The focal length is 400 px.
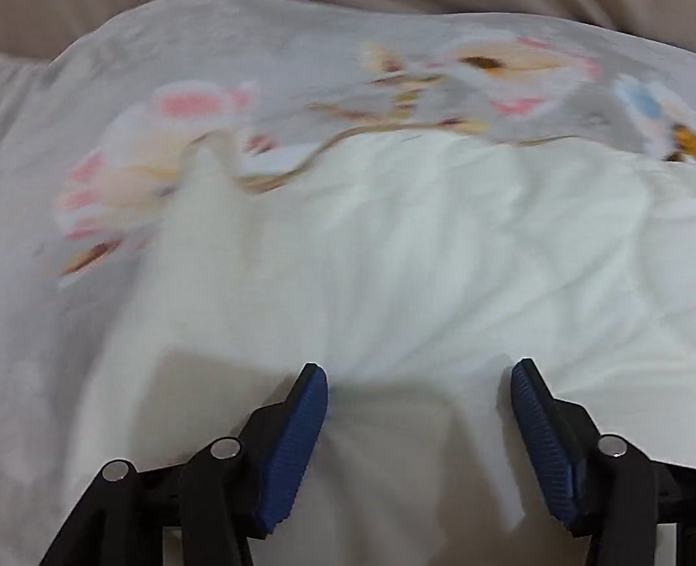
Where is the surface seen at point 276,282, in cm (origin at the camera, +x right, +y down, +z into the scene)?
(-2.5, 0.0, 14.3)

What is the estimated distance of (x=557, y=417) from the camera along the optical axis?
0.08 metres

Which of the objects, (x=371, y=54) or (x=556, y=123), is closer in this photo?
(x=556, y=123)

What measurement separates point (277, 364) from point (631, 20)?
1.976ft

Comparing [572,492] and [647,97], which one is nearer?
[572,492]

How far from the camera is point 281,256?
0.15m

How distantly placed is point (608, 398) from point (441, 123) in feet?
0.82

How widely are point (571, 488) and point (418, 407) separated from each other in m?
0.06

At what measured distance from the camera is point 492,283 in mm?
132

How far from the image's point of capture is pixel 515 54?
0.33m

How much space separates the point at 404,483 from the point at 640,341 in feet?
0.30

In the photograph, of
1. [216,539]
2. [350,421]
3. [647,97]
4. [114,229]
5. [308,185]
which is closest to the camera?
[216,539]

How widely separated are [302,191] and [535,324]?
0.11m

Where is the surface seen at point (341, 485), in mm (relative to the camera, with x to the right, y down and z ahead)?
(-4, 56, 102)

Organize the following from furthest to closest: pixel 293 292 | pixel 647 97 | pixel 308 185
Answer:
pixel 647 97, pixel 308 185, pixel 293 292

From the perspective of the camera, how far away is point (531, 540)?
0.267 ft

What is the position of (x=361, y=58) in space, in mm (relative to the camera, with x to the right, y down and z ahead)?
(6, -229, 369)

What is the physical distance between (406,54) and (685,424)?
0.40m

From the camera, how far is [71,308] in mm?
218

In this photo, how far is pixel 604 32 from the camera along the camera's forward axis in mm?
369

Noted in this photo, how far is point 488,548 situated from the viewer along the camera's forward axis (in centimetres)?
8.3

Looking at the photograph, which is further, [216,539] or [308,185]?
[308,185]

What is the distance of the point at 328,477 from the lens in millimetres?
104
